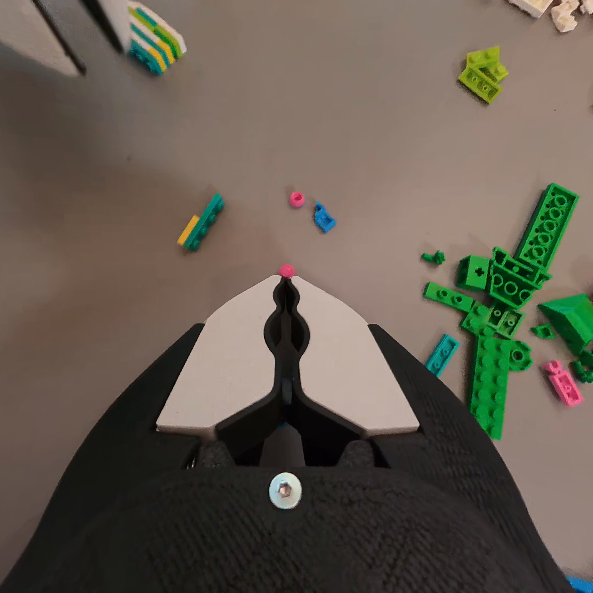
Is point [560, 451] nearer to the camera than point [90, 554], or the other way round? Reply in plain English. -> point [90, 554]
how far away is point [560, 451] from point [187, 238]
Measure in mm. Reply in plain English. -> Straight line: 214 mm.
I want to know how far point [55, 385] is from the camera. Measure in mm. Reply in plain English. -> Approximately 135 mm.
Can you tell if point [444, 453] is closer to the camera than point [42, 375]? Yes or no? -> Yes.
